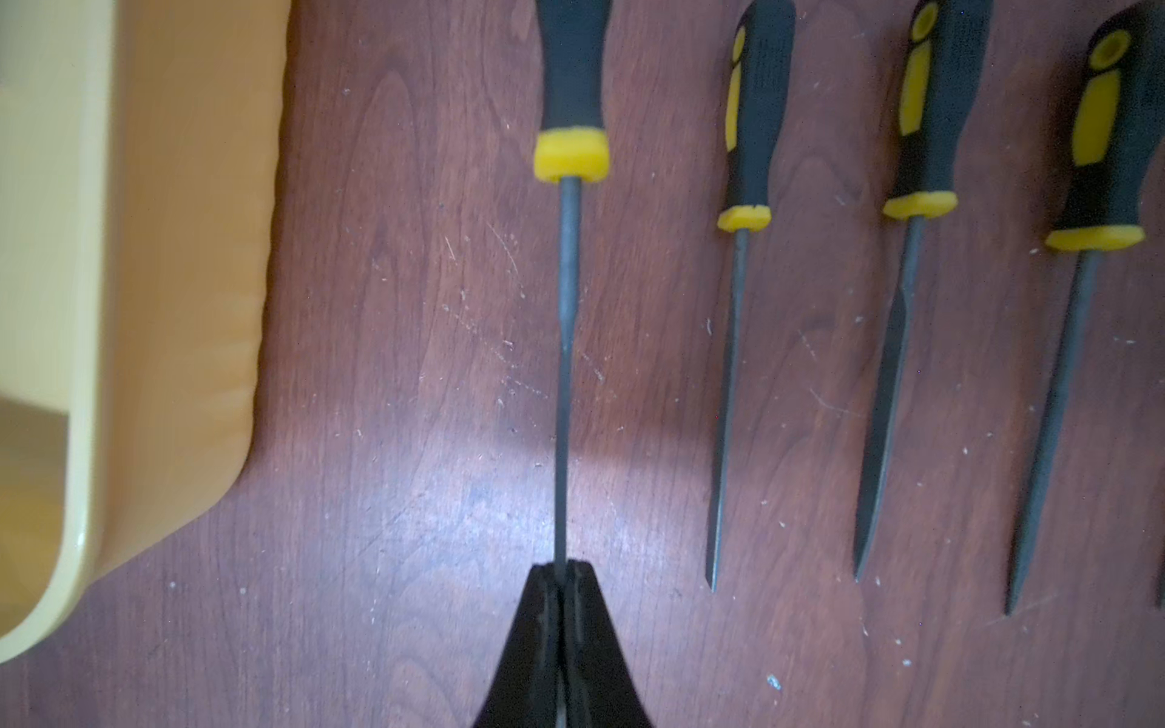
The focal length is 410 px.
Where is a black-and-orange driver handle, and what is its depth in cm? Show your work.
Location: (762, 47)
Endpoints: (726, 112), (782, 118)
Size in pixels = sqrt((782 - 726)^2 + (118 - 112)^2) = 56 px
True size: about 1.6 cm
Distance = focal length * true size / size in pixels = 410 * 1.6 / 56 = 11.7 cm
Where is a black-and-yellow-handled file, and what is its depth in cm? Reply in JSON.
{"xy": [948, 23], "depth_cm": 11.3}
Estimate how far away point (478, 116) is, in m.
0.142
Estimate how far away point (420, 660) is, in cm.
16.4
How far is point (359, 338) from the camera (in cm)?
15.3
